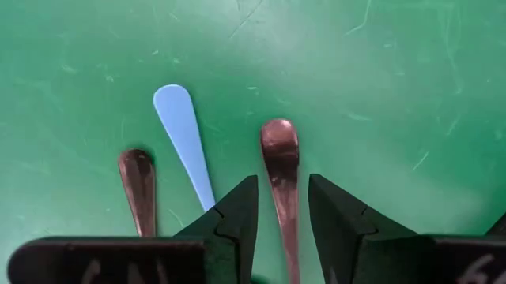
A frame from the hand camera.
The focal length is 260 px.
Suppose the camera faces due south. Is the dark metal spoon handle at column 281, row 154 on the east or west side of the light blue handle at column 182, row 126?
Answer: west
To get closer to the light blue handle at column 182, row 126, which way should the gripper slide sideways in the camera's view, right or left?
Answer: left
